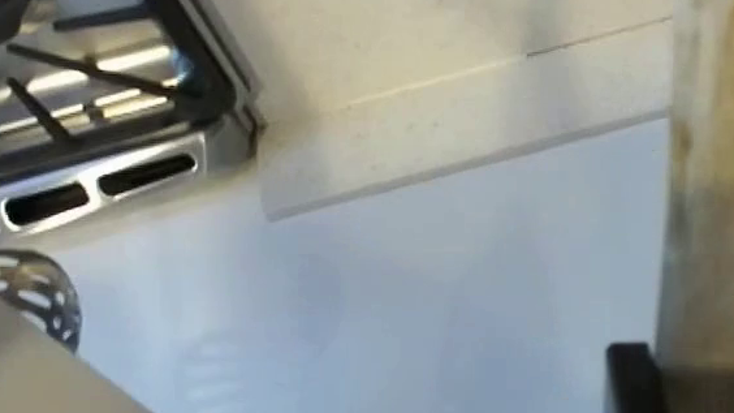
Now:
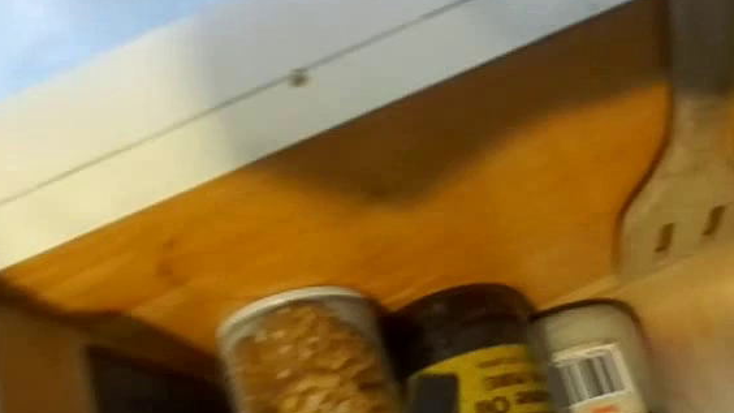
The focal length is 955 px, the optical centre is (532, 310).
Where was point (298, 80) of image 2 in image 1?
out of view
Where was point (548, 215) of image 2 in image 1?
out of view
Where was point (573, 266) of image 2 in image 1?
out of view
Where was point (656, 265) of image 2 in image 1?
out of view
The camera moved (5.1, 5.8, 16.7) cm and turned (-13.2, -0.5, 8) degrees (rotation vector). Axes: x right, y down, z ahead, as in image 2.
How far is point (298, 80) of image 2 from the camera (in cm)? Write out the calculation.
Same point in image 1: out of view, so can't triangulate
Depth by eye ≈ 24.8 cm
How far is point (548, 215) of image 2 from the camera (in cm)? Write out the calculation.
Same point in image 1: out of view, so can't triangulate
Depth by eye ≈ 33.9 cm
